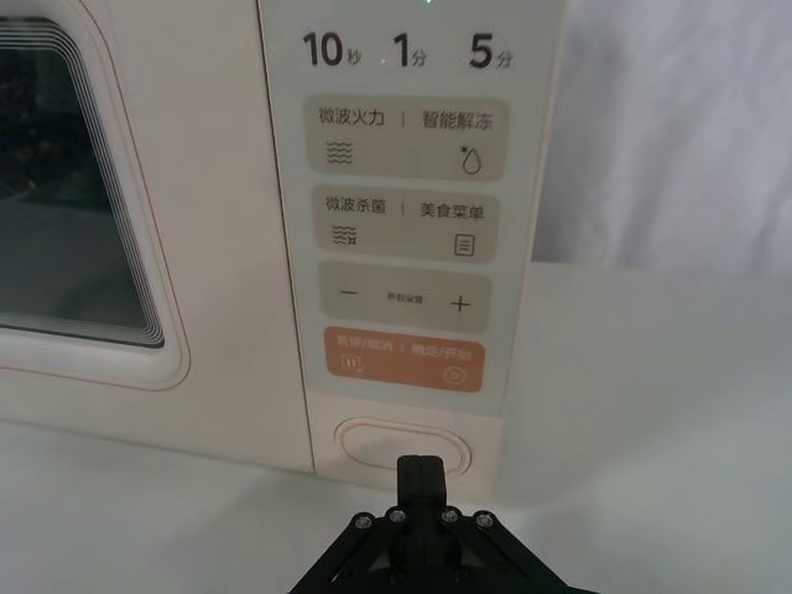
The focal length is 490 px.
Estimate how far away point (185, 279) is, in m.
0.18
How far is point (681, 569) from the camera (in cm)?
20.3
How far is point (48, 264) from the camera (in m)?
0.20
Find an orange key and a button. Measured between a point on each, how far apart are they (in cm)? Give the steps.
Orange key: at (402, 359), depth ≈ 18.0 cm
Button: at (373, 443), depth ≈ 20.7 cm
Offset in the image plane ≈ 4.1 cm
Depth offset = 20.7 - 18.0 = 2.7 cm
Distance = √(offset in the image plane² + depth offset²) = √(4.1² + 2.7²) = 4.9 cm
